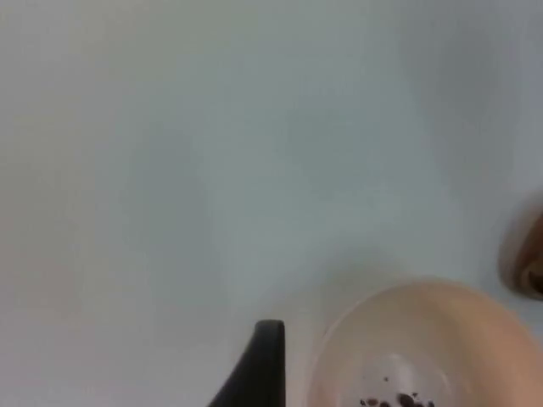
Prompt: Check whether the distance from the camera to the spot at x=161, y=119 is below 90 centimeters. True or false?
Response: true

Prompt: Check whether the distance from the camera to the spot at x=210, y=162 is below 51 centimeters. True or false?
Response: true

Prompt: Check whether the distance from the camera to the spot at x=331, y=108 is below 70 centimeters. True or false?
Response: true

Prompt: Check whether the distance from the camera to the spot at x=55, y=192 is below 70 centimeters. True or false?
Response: true

